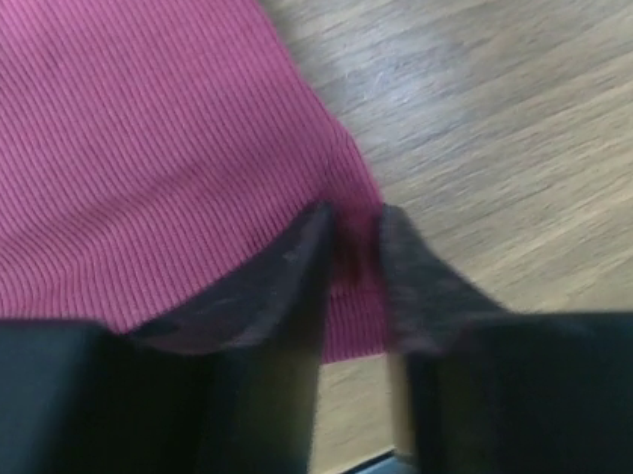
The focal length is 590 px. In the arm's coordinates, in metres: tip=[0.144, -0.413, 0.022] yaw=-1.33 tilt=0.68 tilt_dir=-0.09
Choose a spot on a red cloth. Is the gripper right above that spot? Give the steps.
Red cloth: at (109, 130)
Where the gripper would land: (351, 212)
Gap right in the picture ≈ -0.055 m
Gap up in the picture ≈ 0.026 m
Picture right, in the arm's axes = (cos(yaw), sin(yaw)) = (cos(-1.33), sin(-1.33)) = (0.238, -0.971)
Picture up, in the arm's axes = (-sin(yaw), cos(yaw)) = (0.971, 0.238)
Move = gap right × picture right + gap up × picture up = -0.055 × (0.238, -0.971) + 0.026 × (0.971, 0.238) = (0.012, 0.060) m
Goal = tip + move = (0.144, -0.413) + (0.012, 0.060) = (0.156, -0.353) m
Distance to move = √(0.012² + 0.060²) = 0.061 m
Lined up (within 0.02 m)? 0.061 ≥ 0.02, so no
